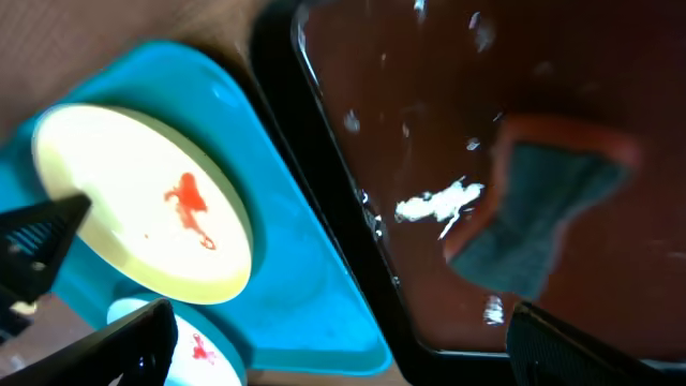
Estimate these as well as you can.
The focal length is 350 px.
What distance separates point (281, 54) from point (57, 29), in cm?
15.9 cm
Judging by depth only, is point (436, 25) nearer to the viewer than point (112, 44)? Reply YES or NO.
YES
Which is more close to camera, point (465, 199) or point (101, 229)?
It looks like point (465, 199) is nearer.
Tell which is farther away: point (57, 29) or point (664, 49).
Point (57, 29) is the more distant one.
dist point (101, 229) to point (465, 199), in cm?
~31.0 cm
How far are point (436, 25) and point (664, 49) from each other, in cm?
It comes to 8.0 cm.
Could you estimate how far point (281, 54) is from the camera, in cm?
The depth is 16.1 cm.
